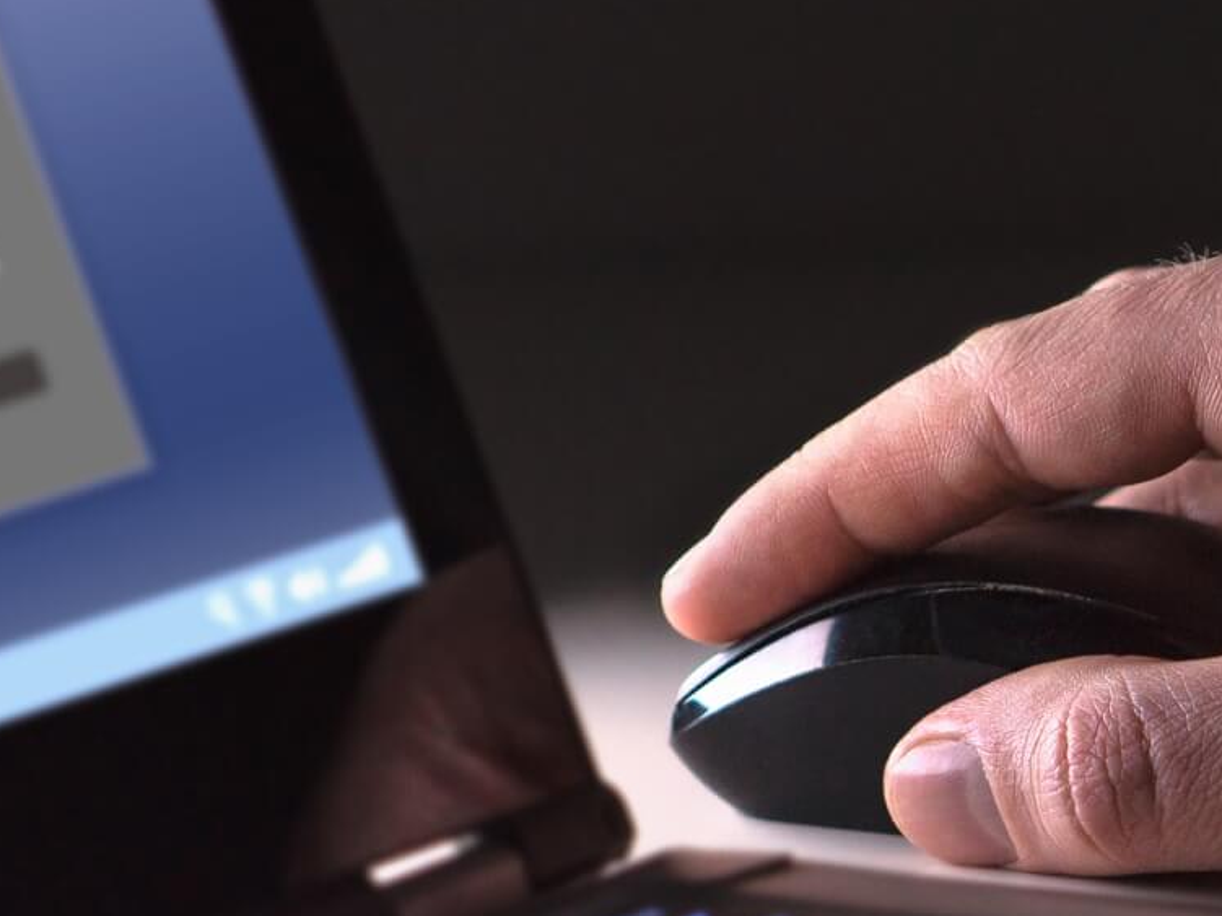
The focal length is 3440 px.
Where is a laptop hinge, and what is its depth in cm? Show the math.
Position in the image: (503, 864)
Endpoints: (392, 908), (627, 814)
Size in the image = √((627 - 392)² + (908 - 814)²) = 253 px
Physical size ≈ 2.7 cm
Distance from the camera = focal length · physical size / size in the image = 3440 · 2.7 / 253 = 36.7 cm
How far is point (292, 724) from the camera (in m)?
0.361
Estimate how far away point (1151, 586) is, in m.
0.353
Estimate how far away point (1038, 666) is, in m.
0.345
